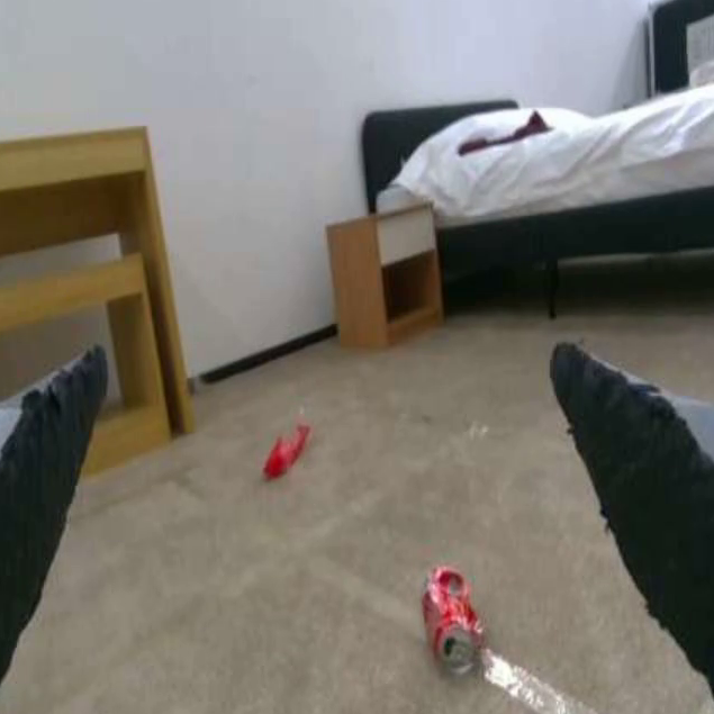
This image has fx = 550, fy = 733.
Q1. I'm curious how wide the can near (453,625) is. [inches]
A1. 2.8 in

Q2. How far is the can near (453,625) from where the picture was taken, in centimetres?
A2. 71.7 cm

